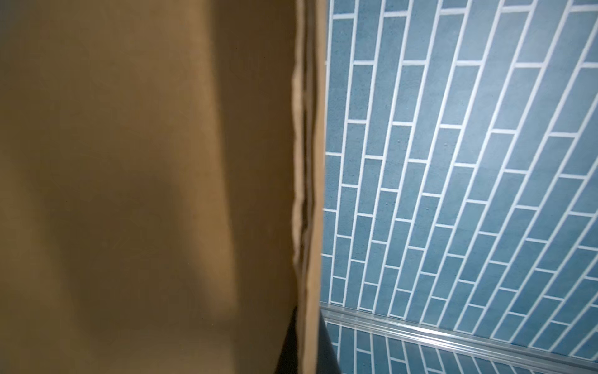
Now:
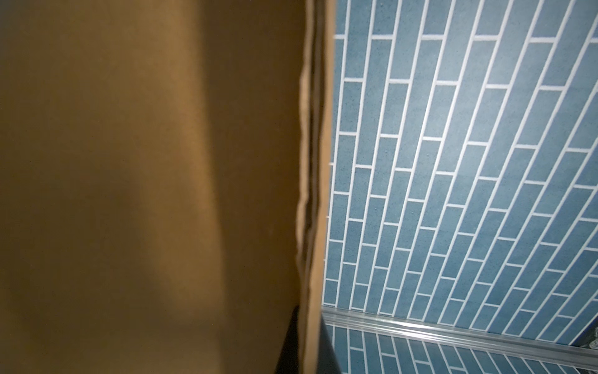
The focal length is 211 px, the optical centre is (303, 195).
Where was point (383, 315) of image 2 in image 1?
[394, 317]
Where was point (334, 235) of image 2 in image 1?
[341, 230]
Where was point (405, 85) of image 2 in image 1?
[421, 67]
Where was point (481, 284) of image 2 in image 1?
[505, 290]
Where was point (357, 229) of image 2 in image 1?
[366, 225]
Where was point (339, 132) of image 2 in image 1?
[348, 120]
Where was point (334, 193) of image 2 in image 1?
[341, 185]
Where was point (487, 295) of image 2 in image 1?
[512, 303]
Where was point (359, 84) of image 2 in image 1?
[369, 67]
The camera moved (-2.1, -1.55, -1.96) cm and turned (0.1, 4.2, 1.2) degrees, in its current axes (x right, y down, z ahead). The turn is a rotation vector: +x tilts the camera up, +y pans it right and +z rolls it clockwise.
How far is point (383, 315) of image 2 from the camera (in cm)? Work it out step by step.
Same point in image 1: (394, 317)
Lens distortion: small, but non-square pixels can throw off triangulation
Depth by eye ≈ 62.0 cm
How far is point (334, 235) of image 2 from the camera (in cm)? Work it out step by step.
Same point in image 1: (341, 230)
Lens distortion: small
Corrected for the turn = (341, 230) rotated by (-0.1, -4.2, -1.2) degrees = (326, 229)
Parallax in x = 326 - 334 = -8 px, too small to triangulate
Depth by eye ≈ 53.9 cm
